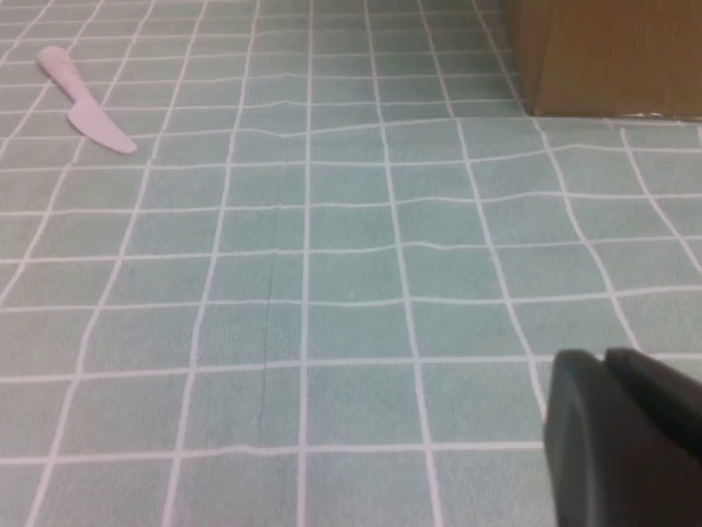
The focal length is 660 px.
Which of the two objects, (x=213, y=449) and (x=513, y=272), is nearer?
(x=213, y=449)

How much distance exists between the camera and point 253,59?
1.656 ft

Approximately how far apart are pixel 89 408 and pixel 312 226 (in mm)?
143

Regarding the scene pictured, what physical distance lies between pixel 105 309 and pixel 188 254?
50mm

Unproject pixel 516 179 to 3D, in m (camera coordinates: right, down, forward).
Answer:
(0.100, -0.053, 0.382)

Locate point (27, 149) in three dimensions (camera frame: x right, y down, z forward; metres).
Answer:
(-0.195, -0.075, 0.416)

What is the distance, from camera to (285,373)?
0.281 m

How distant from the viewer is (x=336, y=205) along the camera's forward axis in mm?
366

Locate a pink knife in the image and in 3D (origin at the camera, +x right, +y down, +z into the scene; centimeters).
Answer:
(85, 115), at (-17.1, -10.3, 44.4)

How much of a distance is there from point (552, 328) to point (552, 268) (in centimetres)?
4.1

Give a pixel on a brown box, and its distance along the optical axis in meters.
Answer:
(610, 54), 0.399 meters

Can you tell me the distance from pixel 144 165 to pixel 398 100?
0.572ft

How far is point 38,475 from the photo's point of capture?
24.9 centimetres

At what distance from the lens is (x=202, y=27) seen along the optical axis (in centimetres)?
55.3

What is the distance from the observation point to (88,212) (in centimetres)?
36.6

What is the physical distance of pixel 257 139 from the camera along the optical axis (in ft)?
1.375

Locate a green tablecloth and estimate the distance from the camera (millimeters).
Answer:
[329, 286], 319 millimeters

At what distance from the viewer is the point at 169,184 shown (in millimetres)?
384

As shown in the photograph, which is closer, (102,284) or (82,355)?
(82,355)

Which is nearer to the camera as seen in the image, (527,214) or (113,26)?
(527,214)
